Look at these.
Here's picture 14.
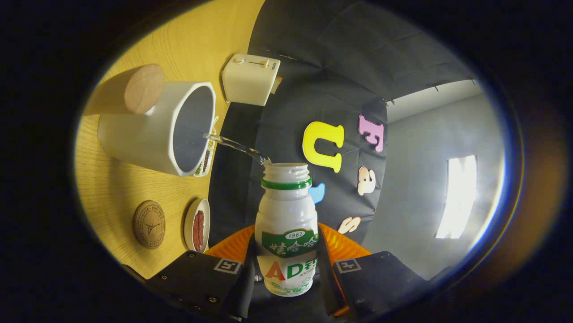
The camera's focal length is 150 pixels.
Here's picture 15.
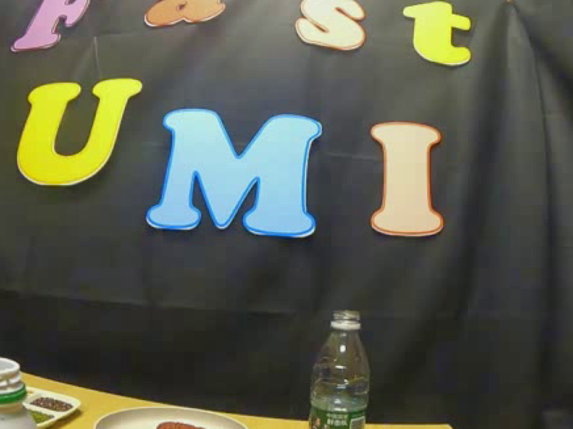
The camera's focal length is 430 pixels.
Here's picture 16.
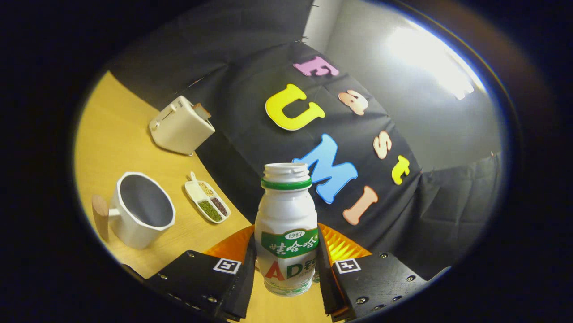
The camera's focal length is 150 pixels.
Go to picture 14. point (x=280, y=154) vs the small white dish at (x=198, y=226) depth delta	513 mm
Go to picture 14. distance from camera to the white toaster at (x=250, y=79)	363 mm
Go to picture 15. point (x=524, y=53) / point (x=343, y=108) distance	521 mm
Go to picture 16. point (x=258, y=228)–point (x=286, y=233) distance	25 mm
